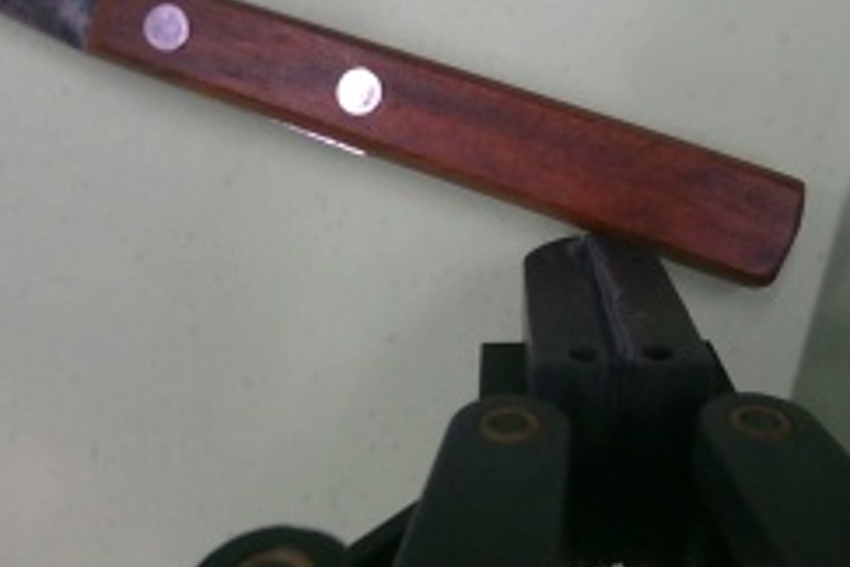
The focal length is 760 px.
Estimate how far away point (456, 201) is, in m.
0.12
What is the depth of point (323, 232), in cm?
12.1
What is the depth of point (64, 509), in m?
0.12
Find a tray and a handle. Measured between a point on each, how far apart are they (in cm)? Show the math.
Tray: at (141, 309), depth ≈ 12.2 cm
Handle: at (592, 169), depth ≈ 10.2 cm
Gap across the image ≈ 7.4 cm
Depth gap = 12.2 - 10.2 = 2.0 cm
Straight-line distance = sqrt(gap across the image^2 + depth gap^2) = sqrt(7.4^2 + 2.0^2) = 7.7 cm
